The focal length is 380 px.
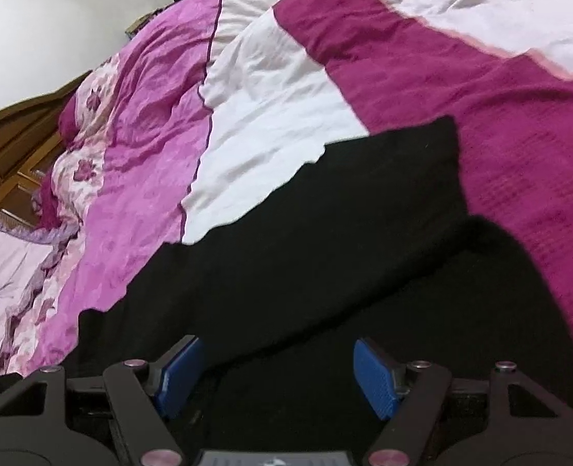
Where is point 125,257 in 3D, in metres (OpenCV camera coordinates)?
(-0.272, 0.039, 0.610)

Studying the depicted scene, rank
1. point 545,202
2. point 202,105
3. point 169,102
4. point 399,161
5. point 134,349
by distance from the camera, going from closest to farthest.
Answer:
point 545,202 < point 399,161 < point 134,349 < point 202,105 < point 169,102

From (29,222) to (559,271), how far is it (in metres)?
1.433

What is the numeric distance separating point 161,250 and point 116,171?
0.675 metres

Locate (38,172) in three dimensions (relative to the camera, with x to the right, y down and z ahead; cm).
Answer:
(-98.1, -25.6, 129.1)

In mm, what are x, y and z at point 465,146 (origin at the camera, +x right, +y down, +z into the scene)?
(142, -70, 278)

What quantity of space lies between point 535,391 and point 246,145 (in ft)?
1.845

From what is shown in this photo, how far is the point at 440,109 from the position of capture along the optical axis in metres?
0.337

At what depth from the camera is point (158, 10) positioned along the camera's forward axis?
232.3 centimetres

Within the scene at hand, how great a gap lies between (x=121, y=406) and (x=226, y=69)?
85.0 centimetres

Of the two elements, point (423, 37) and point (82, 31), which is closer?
point (423, 37)

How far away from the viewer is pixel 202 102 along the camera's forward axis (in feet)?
2.936

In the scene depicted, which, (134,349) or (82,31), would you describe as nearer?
(134,349)

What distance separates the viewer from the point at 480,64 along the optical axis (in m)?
0.335

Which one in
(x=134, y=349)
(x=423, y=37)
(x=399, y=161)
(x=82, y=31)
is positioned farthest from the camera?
(x=82, y=31)

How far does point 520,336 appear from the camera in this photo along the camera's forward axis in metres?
0.153

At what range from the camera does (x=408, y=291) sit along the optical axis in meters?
0.216

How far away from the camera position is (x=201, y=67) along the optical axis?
961 millimetres

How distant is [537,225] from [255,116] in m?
0.553

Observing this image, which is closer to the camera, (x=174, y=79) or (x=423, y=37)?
(x=423, y=37)

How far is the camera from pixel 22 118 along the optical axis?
1376 millimetres

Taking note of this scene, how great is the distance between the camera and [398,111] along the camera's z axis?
39.1 centimetres

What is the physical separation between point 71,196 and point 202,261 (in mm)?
851
